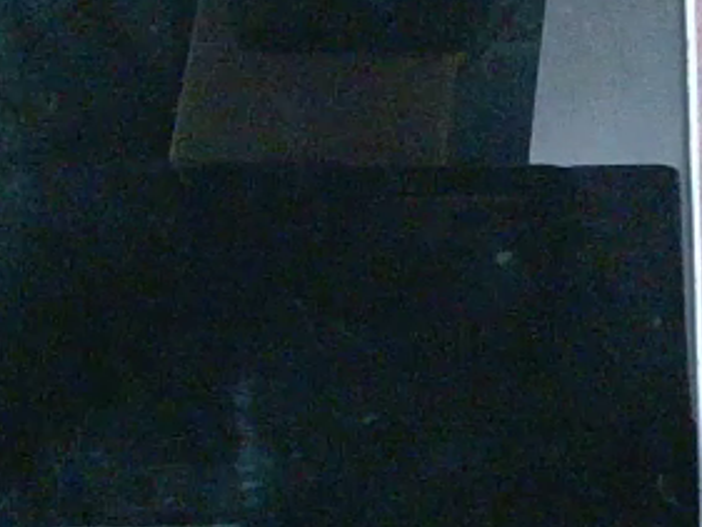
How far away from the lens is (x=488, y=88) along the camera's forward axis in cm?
7.7

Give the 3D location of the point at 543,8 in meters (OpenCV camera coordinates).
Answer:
(0.015, -0.020, 0.075)

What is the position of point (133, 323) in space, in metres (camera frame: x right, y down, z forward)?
(-0.019, 0.005, 0.085)

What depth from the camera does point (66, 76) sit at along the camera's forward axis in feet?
0.259

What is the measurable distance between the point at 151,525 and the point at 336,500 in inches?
0.68

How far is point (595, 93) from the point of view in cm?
7.7

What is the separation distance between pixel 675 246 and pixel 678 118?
0.011m

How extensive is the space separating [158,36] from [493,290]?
0.114ft

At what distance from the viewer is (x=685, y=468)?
8.7cm

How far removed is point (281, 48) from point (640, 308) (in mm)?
37

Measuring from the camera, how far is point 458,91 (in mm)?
78

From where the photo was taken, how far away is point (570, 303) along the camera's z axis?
8.3cm

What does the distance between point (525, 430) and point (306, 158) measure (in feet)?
0.100

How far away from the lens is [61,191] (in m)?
0.082

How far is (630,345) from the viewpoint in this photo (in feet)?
0.275

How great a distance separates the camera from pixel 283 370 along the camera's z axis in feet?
0.280

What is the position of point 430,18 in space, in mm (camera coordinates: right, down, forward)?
(6, -19, 76)

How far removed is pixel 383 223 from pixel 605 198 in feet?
0.060
